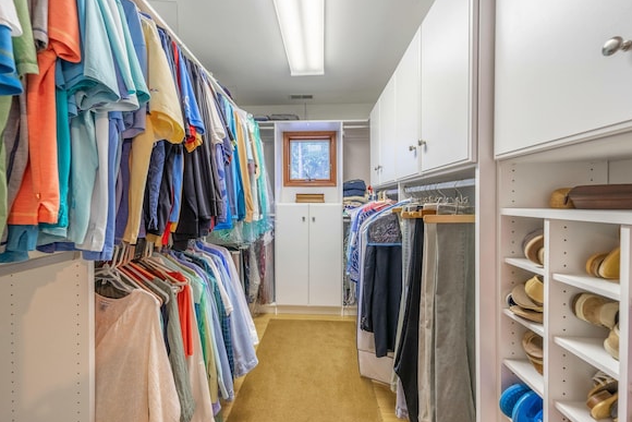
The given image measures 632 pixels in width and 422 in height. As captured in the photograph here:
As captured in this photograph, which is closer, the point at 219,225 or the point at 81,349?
the point at 81,349

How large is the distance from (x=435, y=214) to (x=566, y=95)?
695 millimetres

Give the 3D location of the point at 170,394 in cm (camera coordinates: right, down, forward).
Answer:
(-50, 63, 102)

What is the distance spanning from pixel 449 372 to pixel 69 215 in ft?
4.37

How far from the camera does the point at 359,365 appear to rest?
2163mm

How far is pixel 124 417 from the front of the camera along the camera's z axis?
967 mm

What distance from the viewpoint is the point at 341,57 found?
2446 mm

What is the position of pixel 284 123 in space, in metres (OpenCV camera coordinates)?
(-0.34, -0.96, 3.24)

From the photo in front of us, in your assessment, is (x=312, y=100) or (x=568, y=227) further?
(x=312, y=100)

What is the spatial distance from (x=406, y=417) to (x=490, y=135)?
151 centimetres

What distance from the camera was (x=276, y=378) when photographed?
2.09 metres

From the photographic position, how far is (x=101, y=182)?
2.34ft

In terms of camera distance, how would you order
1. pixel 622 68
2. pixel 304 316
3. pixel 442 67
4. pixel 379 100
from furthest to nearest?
pixel 304 316, pixel 379 100, pixel 442 67, pixel 622 68

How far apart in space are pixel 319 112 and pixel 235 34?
1.63 metres

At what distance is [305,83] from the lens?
2973mm

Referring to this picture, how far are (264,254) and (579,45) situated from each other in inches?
113

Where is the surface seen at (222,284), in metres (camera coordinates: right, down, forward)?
(-0.51, 0.40, 1.63)

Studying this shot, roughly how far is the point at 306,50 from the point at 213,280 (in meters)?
1.73

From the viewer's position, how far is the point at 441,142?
49.8 inches

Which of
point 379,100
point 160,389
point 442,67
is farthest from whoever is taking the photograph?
point 379,100

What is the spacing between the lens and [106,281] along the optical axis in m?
1.15

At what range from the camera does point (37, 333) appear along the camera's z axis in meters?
0.91
